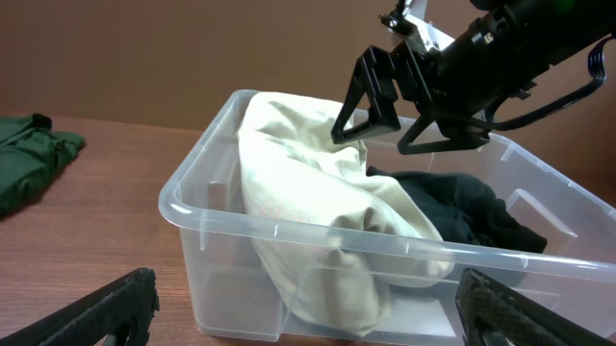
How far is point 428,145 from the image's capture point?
317mm

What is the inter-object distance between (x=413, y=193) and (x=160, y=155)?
0.379 m

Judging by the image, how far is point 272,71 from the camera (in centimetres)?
55.3

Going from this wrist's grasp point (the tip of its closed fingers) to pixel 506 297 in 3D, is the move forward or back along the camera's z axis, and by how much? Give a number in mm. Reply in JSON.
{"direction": "back", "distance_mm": 22}

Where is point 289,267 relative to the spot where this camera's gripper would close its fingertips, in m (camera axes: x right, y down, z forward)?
(-0.013, 0.029, 0.115)

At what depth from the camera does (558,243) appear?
316 mm

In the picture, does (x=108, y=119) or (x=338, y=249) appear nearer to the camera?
(x=338, y=249)

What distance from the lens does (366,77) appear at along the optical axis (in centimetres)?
23.9

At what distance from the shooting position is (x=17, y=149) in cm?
36.4

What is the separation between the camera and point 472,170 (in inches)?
18.13

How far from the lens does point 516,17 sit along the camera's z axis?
0.638 ft

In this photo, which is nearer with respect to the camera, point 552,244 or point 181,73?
point 552,244

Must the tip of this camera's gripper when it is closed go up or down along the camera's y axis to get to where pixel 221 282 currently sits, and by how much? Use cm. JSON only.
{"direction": "down", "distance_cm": 4.1}

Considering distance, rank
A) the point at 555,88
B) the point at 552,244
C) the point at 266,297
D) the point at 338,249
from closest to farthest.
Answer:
the point at 338,249, the point at 266,297, the point at 552,244, the point at 555,88

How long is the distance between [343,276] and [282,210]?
0.206 ft

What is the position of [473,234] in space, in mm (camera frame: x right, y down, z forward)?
(181, 68, 345)

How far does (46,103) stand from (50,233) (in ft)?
1.124

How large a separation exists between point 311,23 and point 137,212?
1.285 feet

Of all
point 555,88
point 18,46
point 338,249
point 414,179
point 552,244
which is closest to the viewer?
point 338,249

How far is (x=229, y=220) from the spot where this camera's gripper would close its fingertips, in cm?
9.8

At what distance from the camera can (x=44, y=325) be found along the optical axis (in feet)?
0.199

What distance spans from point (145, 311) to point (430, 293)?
0.209 meters

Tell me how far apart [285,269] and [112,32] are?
49.8 cm

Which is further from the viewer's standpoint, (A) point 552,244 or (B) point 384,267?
(A) point 552,244

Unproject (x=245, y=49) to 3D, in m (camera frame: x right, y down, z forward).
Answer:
(-0.108, -0.211, 0.528)

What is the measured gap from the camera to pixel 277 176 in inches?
9.74

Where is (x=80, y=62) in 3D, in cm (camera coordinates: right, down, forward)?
(-37.6, -18.2, 50.6)
